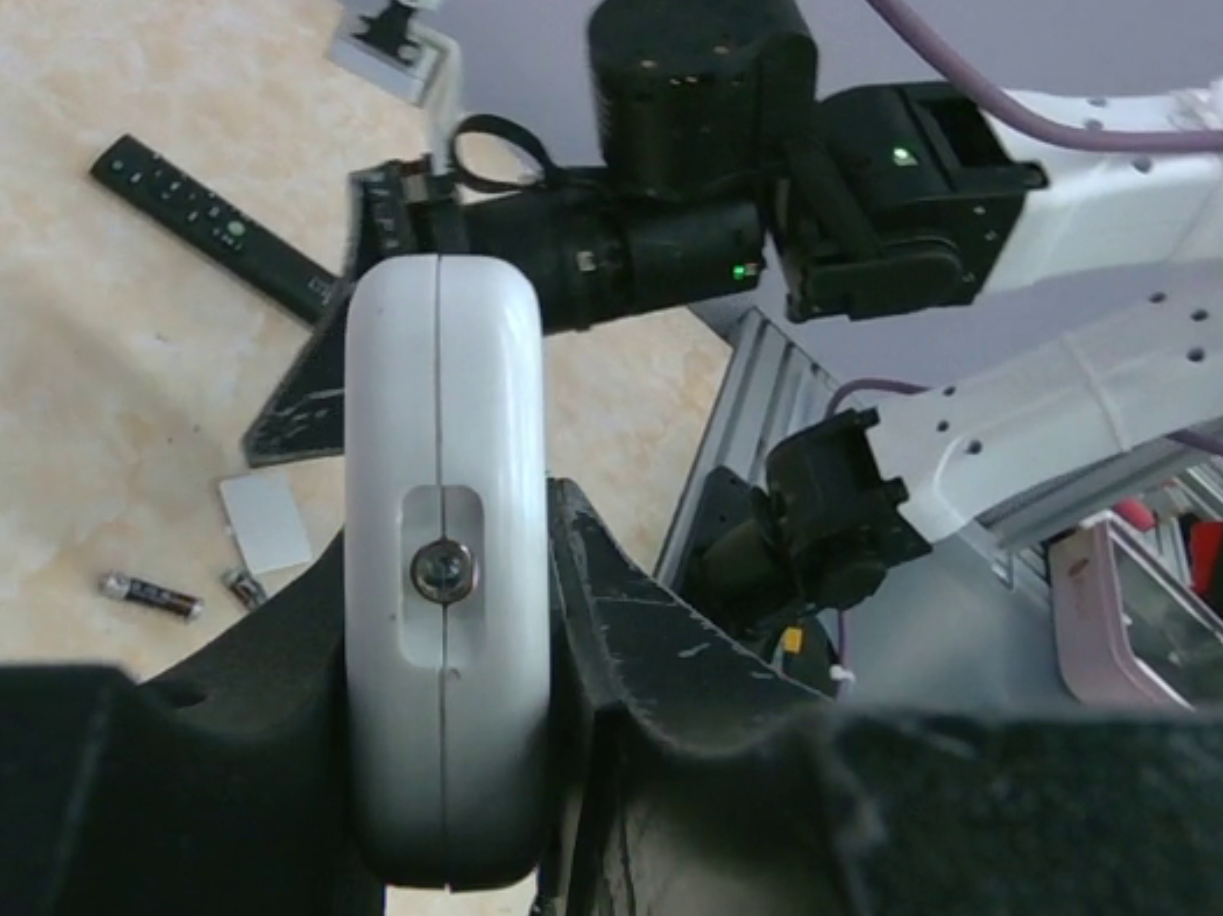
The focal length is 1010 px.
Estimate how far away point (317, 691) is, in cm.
8.0
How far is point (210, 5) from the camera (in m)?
0.69
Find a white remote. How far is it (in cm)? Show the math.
Pixel: (446, 376)
Edges: (345, 572), (546, 572)
Size in pixels = 546 − 345 = 201 px
True size ≈ 1.7 cm
Distance = focal length × true size / size in pixels = 1010 × 1.7 / 201 = 8.5 cm
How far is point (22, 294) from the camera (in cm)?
48.1
